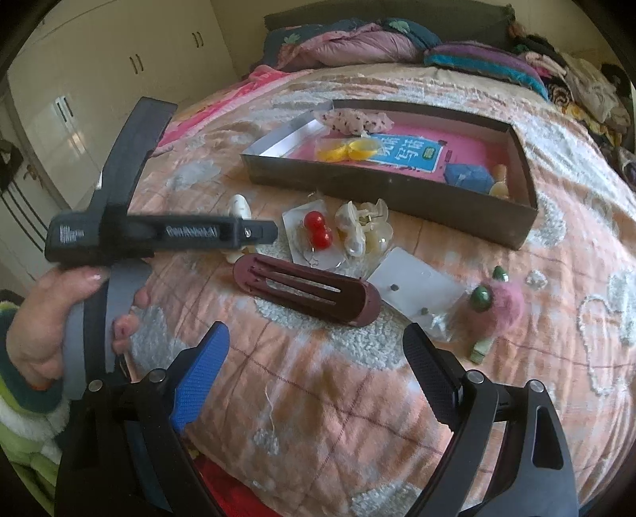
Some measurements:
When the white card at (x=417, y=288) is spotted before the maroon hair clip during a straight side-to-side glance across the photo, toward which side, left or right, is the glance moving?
left
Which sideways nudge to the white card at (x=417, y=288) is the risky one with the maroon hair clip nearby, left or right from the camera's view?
left
